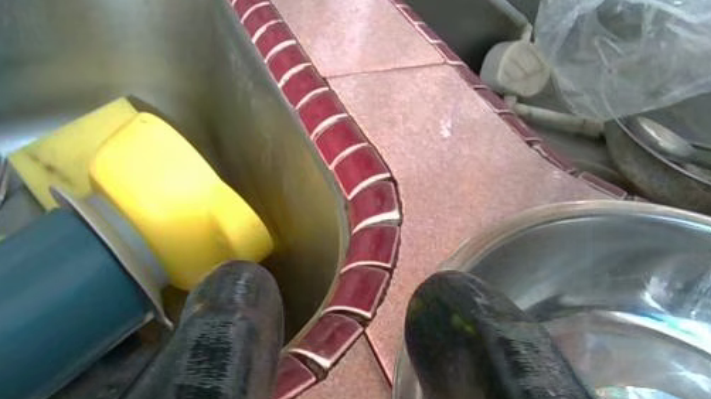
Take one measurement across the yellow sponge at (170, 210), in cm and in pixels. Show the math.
Physical span ≈ 4.8 cm
Endpoints: (142, 234), (215, 173)
Span in the image = √((215 - 142)² + (234 - 173)²) = 95 px
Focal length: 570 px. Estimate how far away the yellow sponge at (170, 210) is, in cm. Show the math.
Distance = focal length · physical span / span in the image = 570 · 4.8 / 95 = 28.8 cm
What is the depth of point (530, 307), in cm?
15.6
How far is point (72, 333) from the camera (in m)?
0.273
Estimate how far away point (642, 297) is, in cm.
15.8
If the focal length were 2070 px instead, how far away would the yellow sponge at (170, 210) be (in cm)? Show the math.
Distance = focal length · physical span / span in the image = 2070 · 4.8 / 95 = 104.6 cm
